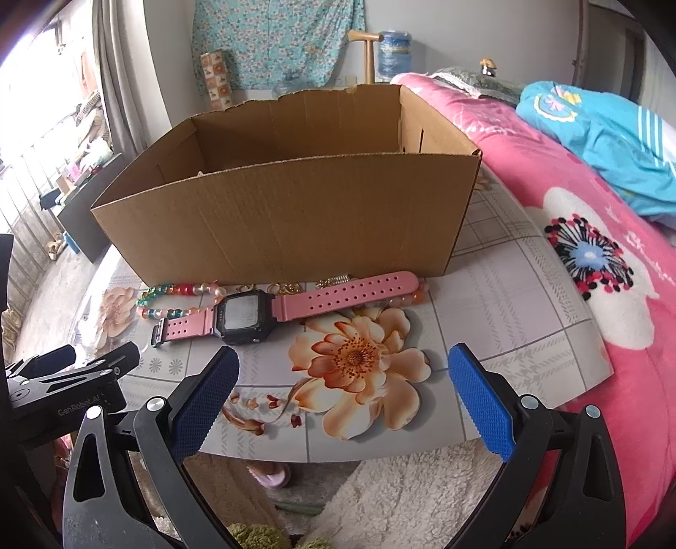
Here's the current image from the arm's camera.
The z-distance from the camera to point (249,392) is 15.9 centimeters.
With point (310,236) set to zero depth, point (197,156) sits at 13.5 centimeters.
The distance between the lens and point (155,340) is 17.8 centimeters.
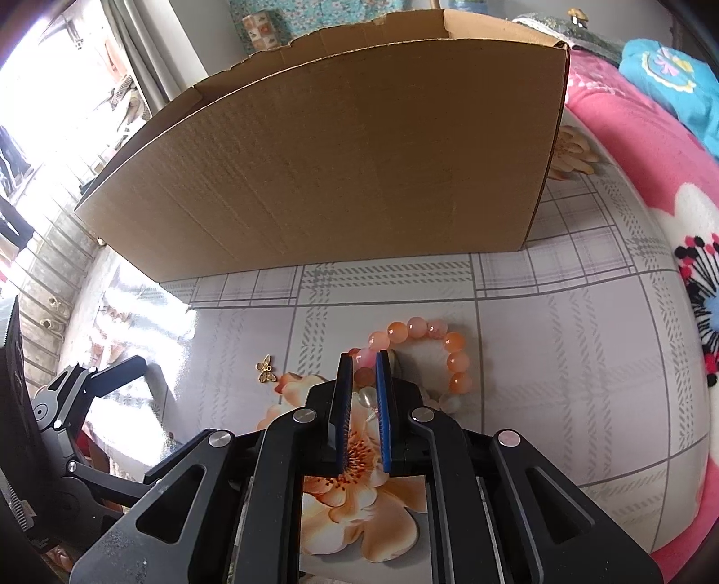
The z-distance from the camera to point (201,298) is 18.1 centimeters.
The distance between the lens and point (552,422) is 9.3 centimeters.
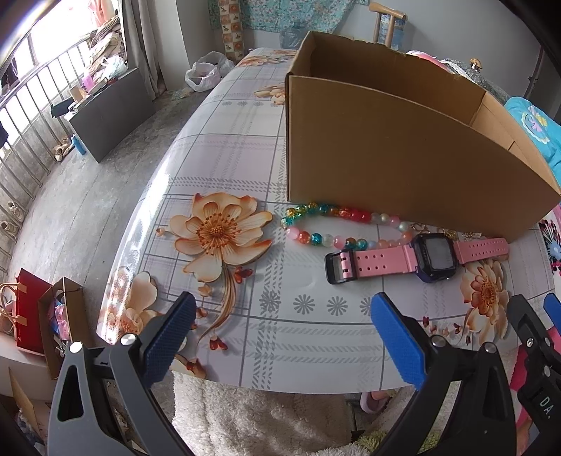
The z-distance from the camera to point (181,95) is 123.5 centimeters.
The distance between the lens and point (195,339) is 13.3 centimeters.
